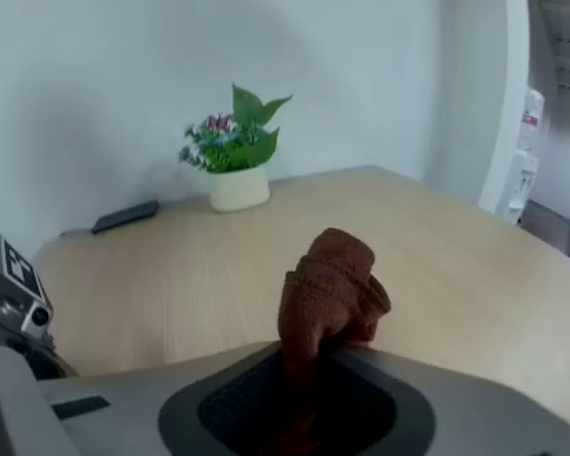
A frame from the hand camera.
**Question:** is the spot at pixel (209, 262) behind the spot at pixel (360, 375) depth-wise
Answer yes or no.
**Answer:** Yes

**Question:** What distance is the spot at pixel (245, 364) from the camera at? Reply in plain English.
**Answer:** I'd say 7 centimeters.

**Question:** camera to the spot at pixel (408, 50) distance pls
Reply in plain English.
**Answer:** Maybe 52 centimeters.

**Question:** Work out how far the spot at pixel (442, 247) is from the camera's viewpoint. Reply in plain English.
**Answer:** About 27 centimeters.

